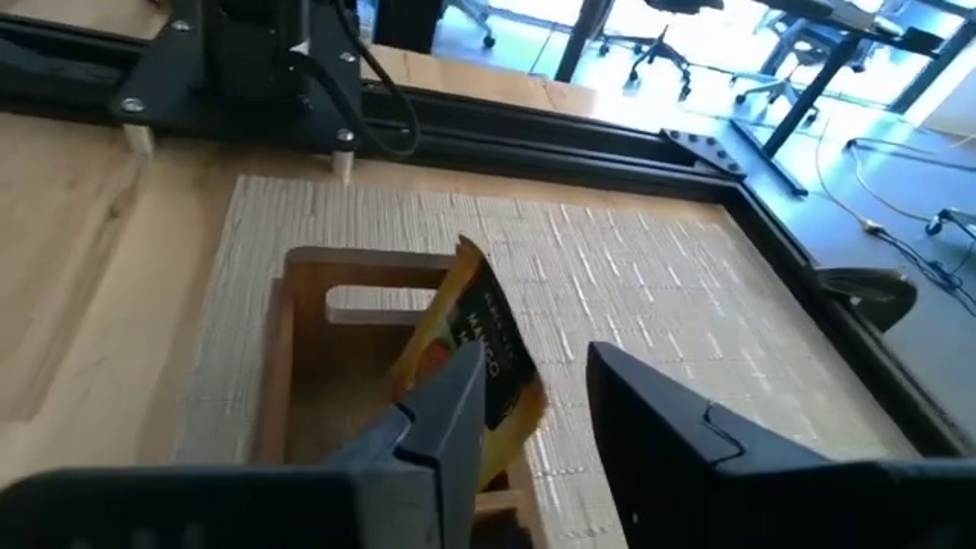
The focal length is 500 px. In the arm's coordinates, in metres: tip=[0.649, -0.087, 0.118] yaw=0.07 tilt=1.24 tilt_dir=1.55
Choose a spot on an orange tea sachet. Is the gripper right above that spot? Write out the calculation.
Orange tea sachet: pixel (473, 345)
Spot straight below the gripper: (502, 447)
Offset right in the picture ≈ -0.017 m
Offset up in the picture ≈ -0.002 m
Picture right, in the arm's axes = (cos(yaw), sin(yaw)) = (cos(0.07), sin(0.07)) = (0.998, 0.070)
Picture up, in the arm's axes = (-sin(yaw), cos(yaw)) = (-0.070, 0.998)
Move = offset right · picture right + offset up · picture up = -0.017 · (0.998, 0.070) + (-0.002) · (-0.070, 0.998) = (-0.017, -0.003) m
Target = tip + move = (0.649, -0.087) + (-0.017, -0.003) = (0.632, -0.090) m
Distance to move = √((-0.017)² + (-0.003)²) = 0.017 m
Lined up (within 0.02 m)? 0.017 < 0.02, so yes
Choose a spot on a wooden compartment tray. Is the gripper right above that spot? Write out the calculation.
Wooden compartment tray: pixel (305, 328)
Spot straight below the gripper: (502, 447)
Offset right in the picture ≈ -0.067 m
Offset up in the picture ≈ 0.057 m
Picture right, in the arm's axes = (cos(yaw), sin(yaw)) = (cos(0.07), sin(0.07)) = (0.998, 0.070)
Picture up, in the arm's axes = (-sin(yaw), cos(yaw)) = (-0.070, 0.998)
Move = offset right · picture right + offset up · picture up = -0.067 · (0.998, 0.070) + 0.057 · (-0.070, 0.998) = (-0.071, 0.052) m
Target = tip + move = (0.649, -0.087) + (-0.071, 0.052) = (0.578, -0.035) m
Distance to move = √((-0.071)² + 0.052²) = 0.088 m
Lined up (within 0.02 m)? 0.088 ≥ 0.02, so no
